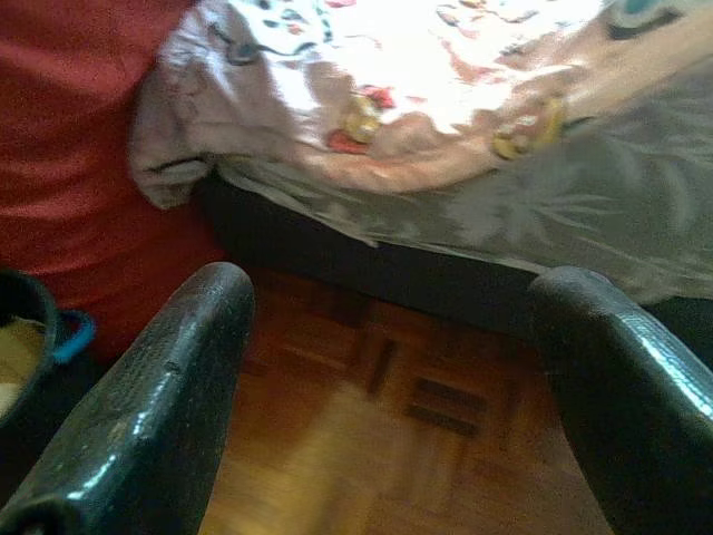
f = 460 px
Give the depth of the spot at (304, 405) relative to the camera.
77.8 centimetres
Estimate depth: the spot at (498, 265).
62.4 centimetres
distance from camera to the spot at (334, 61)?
54.4 centimetres
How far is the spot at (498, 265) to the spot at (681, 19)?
32.7 centimetres
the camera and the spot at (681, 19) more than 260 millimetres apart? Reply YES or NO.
YES
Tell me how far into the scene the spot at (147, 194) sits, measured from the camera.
72.5 centimetres
